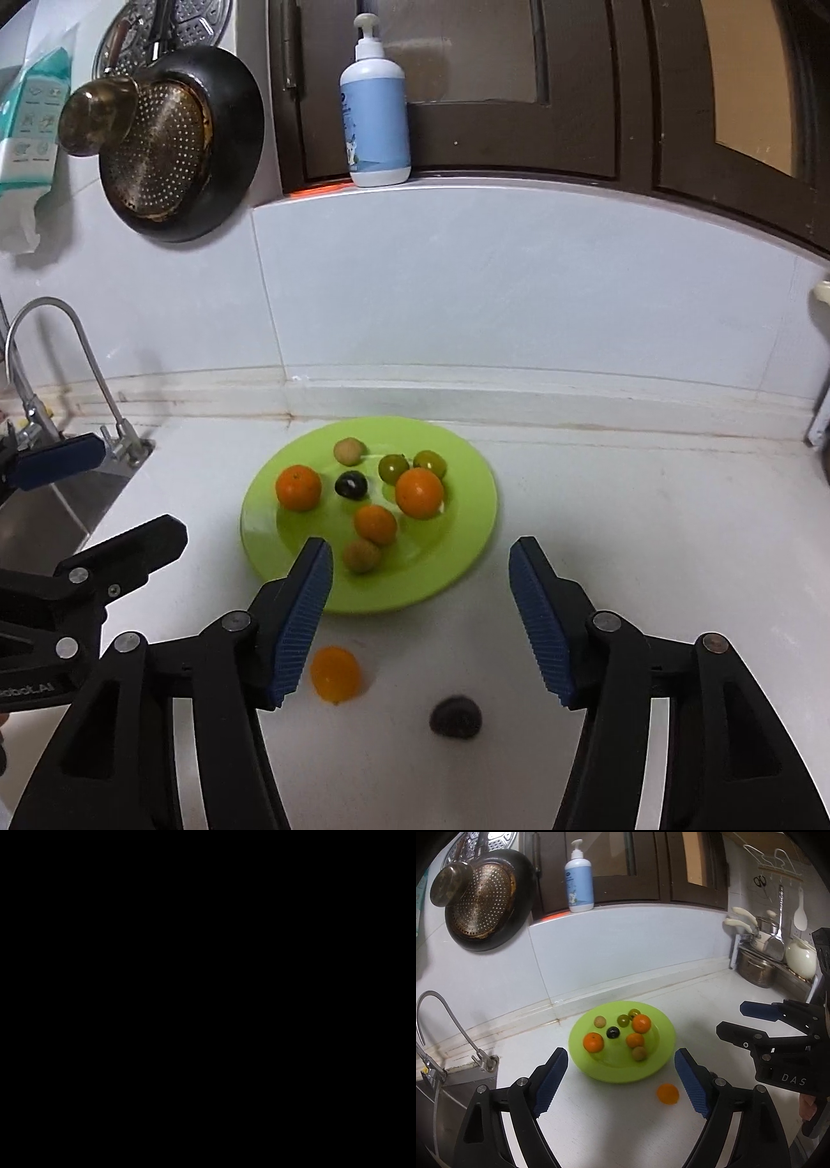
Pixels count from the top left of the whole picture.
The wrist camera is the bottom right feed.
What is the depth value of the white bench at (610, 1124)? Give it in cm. 19.1 centimeters
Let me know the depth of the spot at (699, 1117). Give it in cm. 18.1 centimeters
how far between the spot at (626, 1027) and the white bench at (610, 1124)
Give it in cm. 20.9 centimeters
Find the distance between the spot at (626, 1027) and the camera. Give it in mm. 350 millimeters
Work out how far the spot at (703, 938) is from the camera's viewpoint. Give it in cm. 45.3 centimeters
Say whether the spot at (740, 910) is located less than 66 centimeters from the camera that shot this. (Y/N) Y
